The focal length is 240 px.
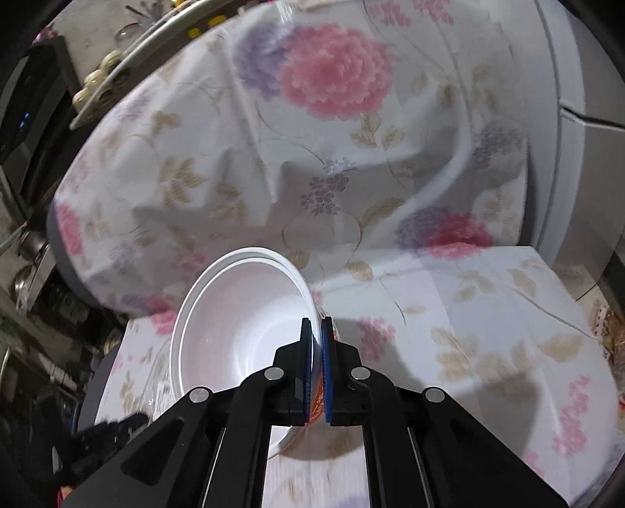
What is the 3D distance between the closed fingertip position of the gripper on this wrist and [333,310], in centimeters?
14.7

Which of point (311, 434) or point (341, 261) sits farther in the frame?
point (341, 261)

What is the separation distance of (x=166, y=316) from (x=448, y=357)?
44.6 cm

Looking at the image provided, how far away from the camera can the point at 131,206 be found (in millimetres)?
228

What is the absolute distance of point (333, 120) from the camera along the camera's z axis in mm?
196

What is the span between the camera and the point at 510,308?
0.179m

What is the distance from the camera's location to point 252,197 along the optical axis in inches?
9.46

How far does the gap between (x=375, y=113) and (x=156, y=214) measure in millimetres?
264

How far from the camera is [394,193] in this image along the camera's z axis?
9.38 inches

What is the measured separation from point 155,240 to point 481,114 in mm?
402

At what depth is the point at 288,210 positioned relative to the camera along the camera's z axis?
9.98 inches

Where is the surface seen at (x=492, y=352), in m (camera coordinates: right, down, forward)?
(0.160, 0.077, 0.163)

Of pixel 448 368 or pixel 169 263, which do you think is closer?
pixel 448 368

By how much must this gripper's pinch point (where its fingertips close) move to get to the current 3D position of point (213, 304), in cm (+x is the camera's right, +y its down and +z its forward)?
(-8.6, -0.5, 5.9)

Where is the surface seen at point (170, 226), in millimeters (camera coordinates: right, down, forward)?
(-175, -48, 251)

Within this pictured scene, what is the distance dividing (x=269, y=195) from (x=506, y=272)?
0.905 feet

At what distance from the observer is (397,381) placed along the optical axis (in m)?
0.188

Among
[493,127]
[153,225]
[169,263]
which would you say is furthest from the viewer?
[169,263]

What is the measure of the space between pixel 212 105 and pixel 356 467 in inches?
13.91

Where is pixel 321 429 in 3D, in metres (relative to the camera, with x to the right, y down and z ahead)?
(0.006, 0.142, 0.176)

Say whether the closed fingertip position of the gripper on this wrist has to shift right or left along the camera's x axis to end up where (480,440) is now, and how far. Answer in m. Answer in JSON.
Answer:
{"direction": "right", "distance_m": 0.046}

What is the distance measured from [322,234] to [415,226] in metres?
0.112

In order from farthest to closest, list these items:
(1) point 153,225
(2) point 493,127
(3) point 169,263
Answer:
(3) point 169,263
(1) point 153,225
(2) point 493,127

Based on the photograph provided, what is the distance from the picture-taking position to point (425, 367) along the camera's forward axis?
0.186 m

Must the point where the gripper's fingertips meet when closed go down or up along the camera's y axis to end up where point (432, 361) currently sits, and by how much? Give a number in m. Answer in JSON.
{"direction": "down", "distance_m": 0.050}

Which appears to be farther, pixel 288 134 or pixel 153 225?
pixel 153 225

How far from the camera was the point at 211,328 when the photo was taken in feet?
0.585
